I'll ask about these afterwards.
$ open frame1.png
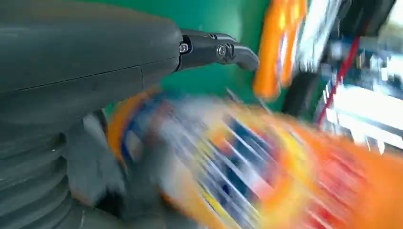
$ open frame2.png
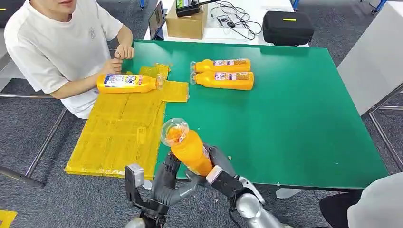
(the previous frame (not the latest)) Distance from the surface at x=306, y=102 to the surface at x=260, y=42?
It comes to 575 millimetres.

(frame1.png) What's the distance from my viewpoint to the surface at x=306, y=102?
Looks like 1000 millimetres.

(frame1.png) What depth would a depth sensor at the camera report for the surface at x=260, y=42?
The camera is 563 millimetres from the surface at x=260, y=42.

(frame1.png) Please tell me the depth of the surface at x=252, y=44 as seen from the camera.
Roughly 542 millimetres.

